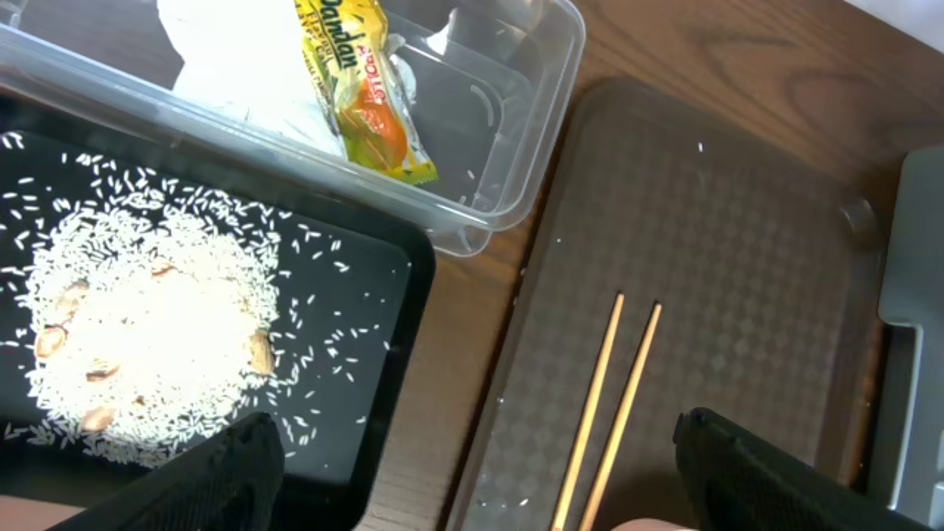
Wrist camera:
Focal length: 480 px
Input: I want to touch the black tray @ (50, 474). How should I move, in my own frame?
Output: 9.2 in left, then 5.7 in down, then 4.4 in forward.
